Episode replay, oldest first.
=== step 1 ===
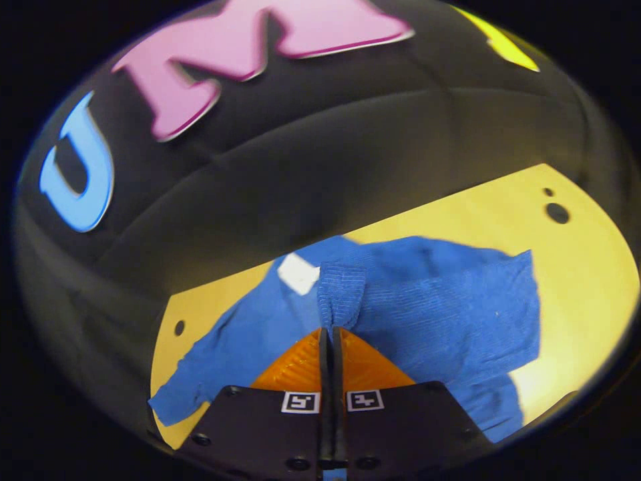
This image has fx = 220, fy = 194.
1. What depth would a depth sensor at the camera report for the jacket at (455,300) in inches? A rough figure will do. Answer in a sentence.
In camera coordinates, the jacket at (455,300) has a depth of 8 in.
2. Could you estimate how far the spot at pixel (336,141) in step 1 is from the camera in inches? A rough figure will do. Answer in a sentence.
Along the camera's viewing axis, the spot at pixel (336,141) in step 1 is 10 in out.
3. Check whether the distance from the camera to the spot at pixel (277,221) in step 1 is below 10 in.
No.
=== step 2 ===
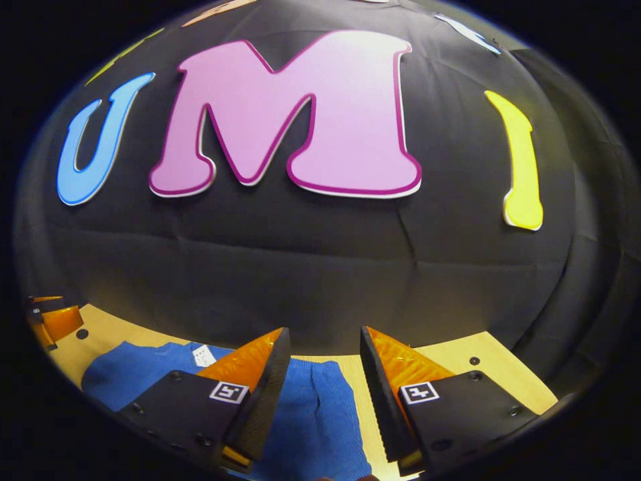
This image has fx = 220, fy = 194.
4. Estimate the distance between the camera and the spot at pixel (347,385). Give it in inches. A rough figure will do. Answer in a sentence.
The distance from the camera to the spot at pixel (347,385) comes out to 10 in.
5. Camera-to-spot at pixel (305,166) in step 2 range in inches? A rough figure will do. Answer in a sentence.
The depth of the spot at pixel (305,166) in step 2 is 8 in.
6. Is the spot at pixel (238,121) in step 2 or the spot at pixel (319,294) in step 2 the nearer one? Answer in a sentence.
Between the spot at pixel (238,121) in step 2 and the spot at pixel (319,294) in step 2, the one that comes first in depth is the spot at pixel (238,121) in step 2.
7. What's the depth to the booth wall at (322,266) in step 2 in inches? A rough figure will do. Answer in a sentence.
The z-distance from the camera to the booth wall at (322,266) in step 2 is 10 in.
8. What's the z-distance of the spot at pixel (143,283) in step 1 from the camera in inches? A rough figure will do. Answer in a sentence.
The distance from the camera to the spot at pixel (143,283) in step 1 is 18 in.
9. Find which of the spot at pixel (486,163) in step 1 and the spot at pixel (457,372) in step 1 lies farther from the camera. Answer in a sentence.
Ranking the spot at pixel (486,163) in step 1 and the spot at pixel (457,372) in step 1 by depth, the farther comes out as the spot at pixel (486,163) in step 1.
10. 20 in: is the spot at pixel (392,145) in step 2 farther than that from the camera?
No.
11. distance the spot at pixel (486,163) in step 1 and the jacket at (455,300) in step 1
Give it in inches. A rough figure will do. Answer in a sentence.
A string stretched from the spot at pixel (486,163) in step 1 to the jacket at (455,300) in step 1 would measure 12 in.
